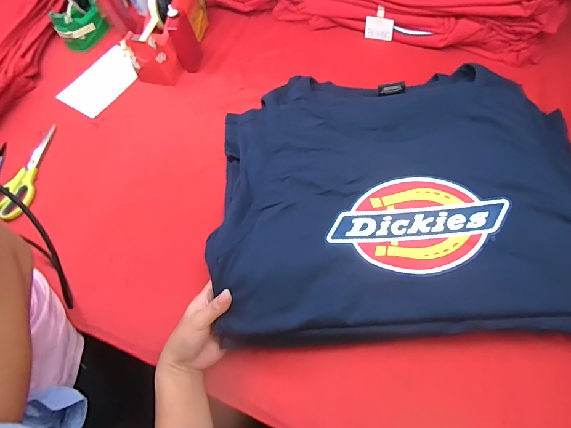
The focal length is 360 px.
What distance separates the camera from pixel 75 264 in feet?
1.78

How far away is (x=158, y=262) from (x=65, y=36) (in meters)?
0.55

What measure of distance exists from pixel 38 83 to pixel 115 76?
15.8cm

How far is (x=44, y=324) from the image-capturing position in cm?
48.8

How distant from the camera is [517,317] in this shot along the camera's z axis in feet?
1.38

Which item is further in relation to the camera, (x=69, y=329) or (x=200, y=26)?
(x=200, y=26)

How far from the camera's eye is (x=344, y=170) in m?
0.50

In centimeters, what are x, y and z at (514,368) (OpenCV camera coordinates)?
(28.7, 19.3, 43.0)

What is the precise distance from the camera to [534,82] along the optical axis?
0.60 metres

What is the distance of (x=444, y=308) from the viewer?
1.425 feet

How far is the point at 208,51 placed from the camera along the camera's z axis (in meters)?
0.74

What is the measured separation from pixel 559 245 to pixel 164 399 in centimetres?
50.0

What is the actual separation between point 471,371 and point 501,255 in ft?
0.51

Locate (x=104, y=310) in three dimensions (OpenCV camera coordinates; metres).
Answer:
(-0.248, 0.134, 0.523)

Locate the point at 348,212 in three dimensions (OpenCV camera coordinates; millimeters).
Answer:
(88, -3, 484)

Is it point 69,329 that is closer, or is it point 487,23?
point 69,329

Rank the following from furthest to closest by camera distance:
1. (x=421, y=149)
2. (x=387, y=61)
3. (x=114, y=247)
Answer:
(x=387, y=61) → (x=114, y=247) → (x=421, y=149)

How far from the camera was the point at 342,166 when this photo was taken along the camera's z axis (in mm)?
501

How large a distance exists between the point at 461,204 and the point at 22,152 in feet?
2.52

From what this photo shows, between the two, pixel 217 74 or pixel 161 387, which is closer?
pixel 161 387

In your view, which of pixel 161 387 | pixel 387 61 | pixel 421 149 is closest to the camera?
pixel 161 387

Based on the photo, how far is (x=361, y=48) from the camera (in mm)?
696

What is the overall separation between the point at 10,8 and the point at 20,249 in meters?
0.81
